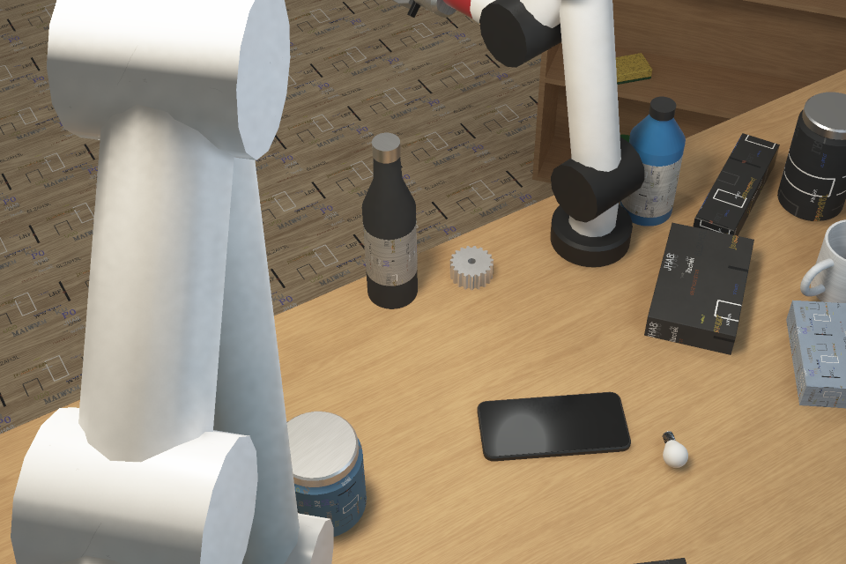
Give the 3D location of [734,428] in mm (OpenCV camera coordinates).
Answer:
(335, 158, 1290)

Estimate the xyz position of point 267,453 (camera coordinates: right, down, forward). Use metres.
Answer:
(-0.110, 0.122, 0.852)

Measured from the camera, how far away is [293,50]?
10.774 ft

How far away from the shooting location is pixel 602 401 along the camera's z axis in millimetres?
1307

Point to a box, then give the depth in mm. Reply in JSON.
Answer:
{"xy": [700, 288], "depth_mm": 1384}

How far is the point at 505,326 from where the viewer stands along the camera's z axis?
1.393 m

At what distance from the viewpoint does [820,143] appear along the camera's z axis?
1.414m

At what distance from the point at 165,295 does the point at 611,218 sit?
0.885 m

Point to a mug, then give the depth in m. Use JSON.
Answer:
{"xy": [828, 268], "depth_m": 1.379}

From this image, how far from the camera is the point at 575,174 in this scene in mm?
1372

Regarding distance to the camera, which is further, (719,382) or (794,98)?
(794,98)

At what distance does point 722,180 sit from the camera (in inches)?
59.21

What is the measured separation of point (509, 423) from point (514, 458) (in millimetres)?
43

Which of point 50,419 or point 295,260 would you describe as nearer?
point 50,419

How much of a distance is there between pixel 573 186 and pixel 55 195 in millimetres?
1847

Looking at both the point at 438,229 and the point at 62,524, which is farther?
the point at 438,229

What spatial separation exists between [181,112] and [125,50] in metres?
0.042

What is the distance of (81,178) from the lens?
293.7cm

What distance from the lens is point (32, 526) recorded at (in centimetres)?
61.8
